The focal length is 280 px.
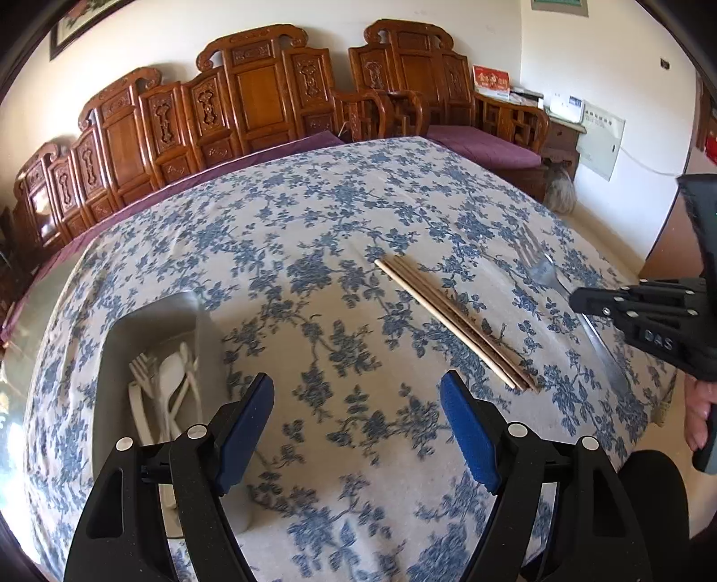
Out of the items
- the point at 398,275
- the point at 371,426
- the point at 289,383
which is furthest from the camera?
the point at 398,275

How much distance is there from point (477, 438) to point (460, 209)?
0.380m

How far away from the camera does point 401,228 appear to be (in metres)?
0.353

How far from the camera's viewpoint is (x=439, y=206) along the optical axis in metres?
0.390

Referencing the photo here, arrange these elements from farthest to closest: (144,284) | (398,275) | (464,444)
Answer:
(144,284), (398,275), (464,444)

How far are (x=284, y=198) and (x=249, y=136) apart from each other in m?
0.901

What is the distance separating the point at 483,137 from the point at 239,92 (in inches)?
44.90

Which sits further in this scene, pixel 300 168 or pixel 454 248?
pixel 300 168

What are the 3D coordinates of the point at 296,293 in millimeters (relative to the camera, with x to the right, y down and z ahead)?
(-64, -12, 285)

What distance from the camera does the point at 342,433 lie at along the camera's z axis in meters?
0.187

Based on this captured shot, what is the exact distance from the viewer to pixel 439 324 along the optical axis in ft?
0.812

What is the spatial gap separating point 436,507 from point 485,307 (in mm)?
191

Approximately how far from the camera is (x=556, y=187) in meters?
1.246

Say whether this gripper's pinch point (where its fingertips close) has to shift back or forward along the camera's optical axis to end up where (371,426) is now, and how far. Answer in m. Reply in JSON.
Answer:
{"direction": "forward", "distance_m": 0.059}

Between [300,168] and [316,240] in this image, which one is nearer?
[316,240]

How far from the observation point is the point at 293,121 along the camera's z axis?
1038 millimetres

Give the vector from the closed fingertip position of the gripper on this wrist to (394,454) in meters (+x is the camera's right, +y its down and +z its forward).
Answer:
(0.026, 0.072, 0.044)

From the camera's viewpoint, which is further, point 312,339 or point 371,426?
point 312,339

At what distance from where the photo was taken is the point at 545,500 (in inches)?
5.12

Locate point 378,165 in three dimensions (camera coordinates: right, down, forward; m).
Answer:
(0.043, -0.286, 0.513)

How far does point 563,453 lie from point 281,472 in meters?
0.178

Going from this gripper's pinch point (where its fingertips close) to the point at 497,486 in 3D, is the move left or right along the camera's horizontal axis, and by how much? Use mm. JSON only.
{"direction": "right", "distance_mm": 39}

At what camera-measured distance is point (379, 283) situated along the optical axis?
28.6cm

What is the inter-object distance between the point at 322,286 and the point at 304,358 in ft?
0.283

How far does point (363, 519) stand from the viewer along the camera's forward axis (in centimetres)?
14.3

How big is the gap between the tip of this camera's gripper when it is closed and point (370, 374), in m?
0.091

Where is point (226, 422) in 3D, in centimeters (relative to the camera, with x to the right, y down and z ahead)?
(-4.4, 4.0, 7.9)
